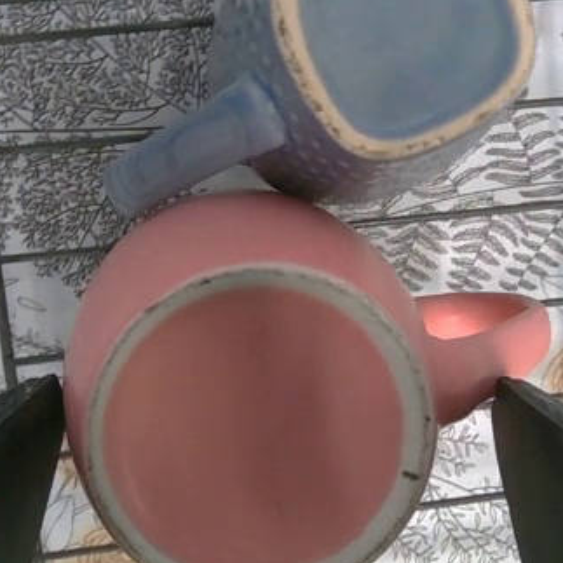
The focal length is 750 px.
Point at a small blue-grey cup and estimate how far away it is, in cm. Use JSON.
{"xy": [307, 74], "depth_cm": 13.0}
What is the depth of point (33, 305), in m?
0.24
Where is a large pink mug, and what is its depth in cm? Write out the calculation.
Position in the image: (271, 379)
Edges: (75, 323), (428, 476)
Size in pixels = √((428 − 75)² + (476 − 323)²) = 385 px
Physical size ≈ 6.9 cm
Distance = focal length × physical size / size in pixels = 750 × 6.9 / 385 = 13.4 cm
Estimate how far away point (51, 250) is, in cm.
23.8
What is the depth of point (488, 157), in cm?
24.5
